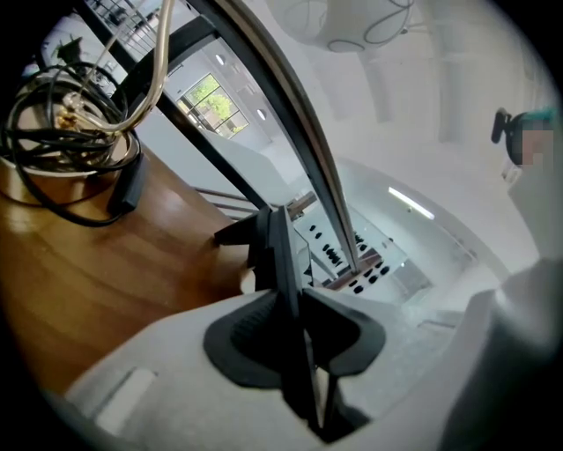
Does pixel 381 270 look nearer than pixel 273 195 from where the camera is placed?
No

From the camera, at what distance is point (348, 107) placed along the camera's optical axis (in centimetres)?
276.5

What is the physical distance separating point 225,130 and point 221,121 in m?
0.588

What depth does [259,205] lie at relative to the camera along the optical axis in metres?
0.392

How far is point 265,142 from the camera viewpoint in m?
6.823

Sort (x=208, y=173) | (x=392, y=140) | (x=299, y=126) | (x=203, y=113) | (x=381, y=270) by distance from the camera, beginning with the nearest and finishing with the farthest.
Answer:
(x=299, y=126), (x=208, y=173), (x=392, y=140), (x=381, y=270), (x=203, y=113)

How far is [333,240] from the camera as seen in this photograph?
3878 mm

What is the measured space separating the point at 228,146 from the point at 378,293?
6.973 meters

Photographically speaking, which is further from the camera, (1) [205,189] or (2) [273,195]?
(2) [273,195]

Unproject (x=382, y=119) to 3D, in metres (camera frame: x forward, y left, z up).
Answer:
(2.243, -2.495, 2.647)

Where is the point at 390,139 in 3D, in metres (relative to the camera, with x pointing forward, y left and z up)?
(1.919, -2.194, 1.743)

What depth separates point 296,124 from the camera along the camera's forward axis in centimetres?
26.5

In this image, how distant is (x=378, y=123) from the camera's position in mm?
2350

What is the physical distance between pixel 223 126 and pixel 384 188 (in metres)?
8.130

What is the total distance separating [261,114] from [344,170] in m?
4.761

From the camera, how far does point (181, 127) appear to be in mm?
205

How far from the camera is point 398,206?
119.13 inches

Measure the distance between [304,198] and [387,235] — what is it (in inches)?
100.96

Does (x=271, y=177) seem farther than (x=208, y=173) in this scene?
Yes

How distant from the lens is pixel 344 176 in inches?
148.48

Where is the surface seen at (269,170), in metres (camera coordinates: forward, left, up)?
(2.001, 0.197, 0.870)

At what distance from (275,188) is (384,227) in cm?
312.1

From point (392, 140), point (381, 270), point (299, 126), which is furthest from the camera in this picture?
point (381, 270)
